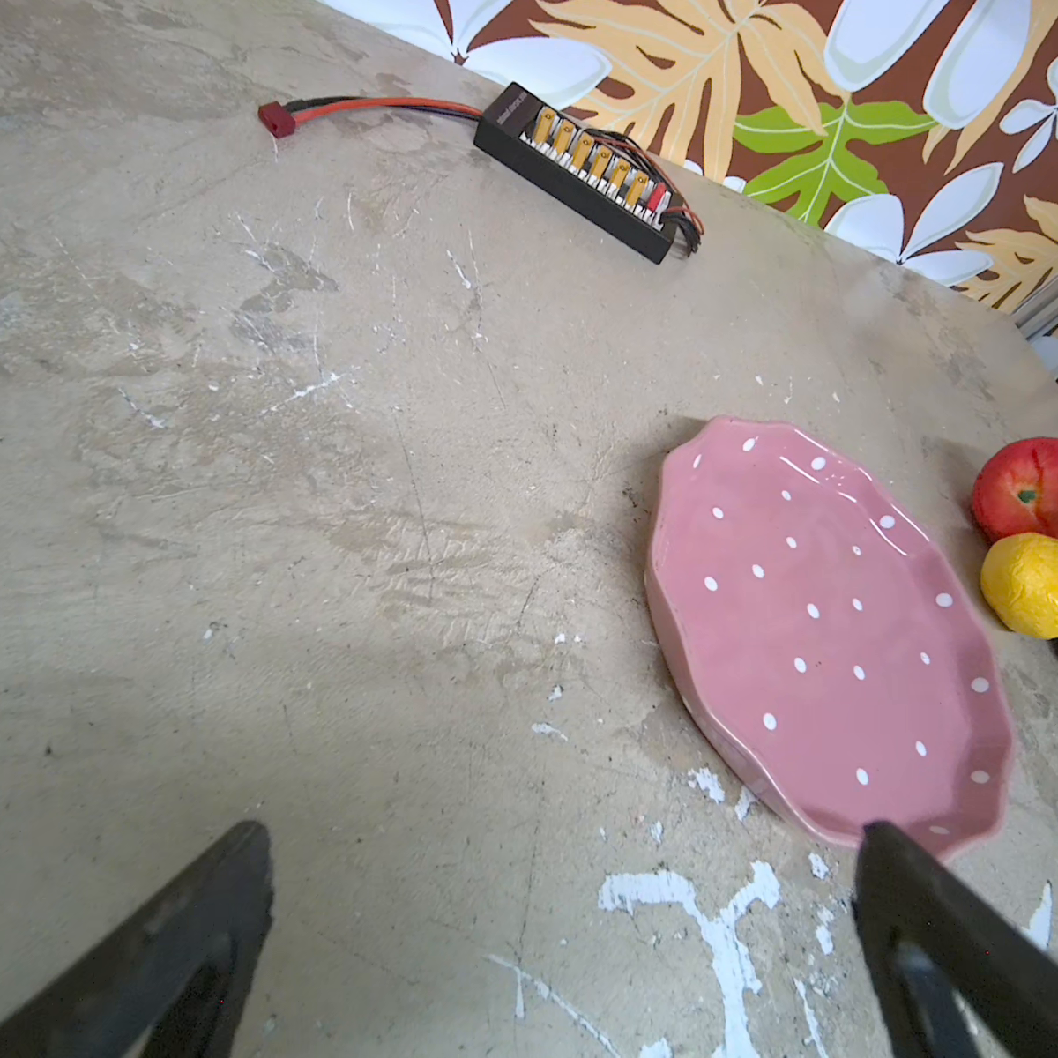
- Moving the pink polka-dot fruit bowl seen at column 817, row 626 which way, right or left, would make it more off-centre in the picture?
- Right
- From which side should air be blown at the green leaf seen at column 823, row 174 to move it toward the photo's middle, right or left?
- Right
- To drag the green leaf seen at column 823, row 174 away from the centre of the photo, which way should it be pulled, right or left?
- Right
